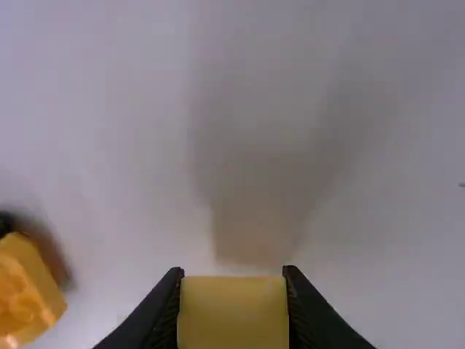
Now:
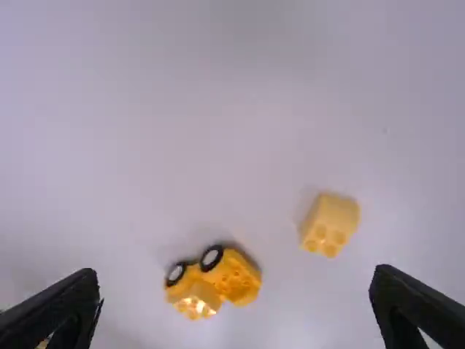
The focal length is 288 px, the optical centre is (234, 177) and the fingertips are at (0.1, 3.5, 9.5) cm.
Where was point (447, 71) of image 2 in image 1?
out of view
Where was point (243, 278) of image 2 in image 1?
[23, 303]
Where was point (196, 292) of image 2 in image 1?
out of view
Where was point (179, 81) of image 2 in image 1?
out of view
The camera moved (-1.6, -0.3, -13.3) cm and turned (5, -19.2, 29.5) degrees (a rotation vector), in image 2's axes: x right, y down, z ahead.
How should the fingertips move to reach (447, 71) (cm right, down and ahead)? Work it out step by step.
Same point in image 1: out of view, so can't triangulate
Depth by eye ≈ 17.0 cm
Right of the camera ≈ 12.8 cm
Down from the camera ≈ -6.4 cm
Offset = (right, down, depth) − fingertips = (12.8, -6.4, 17.0) − (0.1, 3.5, 9.5) = (12.7, -9.9, 7.5) cm
Between the fingers? no
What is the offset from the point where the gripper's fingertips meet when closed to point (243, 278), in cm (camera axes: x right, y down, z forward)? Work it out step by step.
Same point in image 1: (23, 303)
Lens distortion: small
Without the rotation = (23, 303) rotated by (-5, 19.2, -29.5) degrees = (219, 374)
Shift in y = 374 − 278 = 96 px
Pixels from centre = 374 − 177 = 197 px
Depth = (focal length × move down − pixels from centre × move ahead) ÷ shift = (288 × (-0.3) − 197 × (-13.3)) ÷ 96 = (-86.4 − (-2620.1)) ÷ 96 = 2533.7 ÷ 96 = 26.4 cm
Right of the camera = (x − centre x) × depth ÷ focal length = (243 − 234) × 26.4 ÷ 288 = 0.8 cm
Down from the camera = (y − centre y) × depth ÷ focal length = (278 − 177) × 26.4 ÷ 288 = 9.3 cm
Offset = (right, down, depth) − fingertips = (0.8, 9.3, 26.4) − (0.1, 3.5, 9.5) = (0.7, 5.8, 16.9) cm
Between the fingers? no
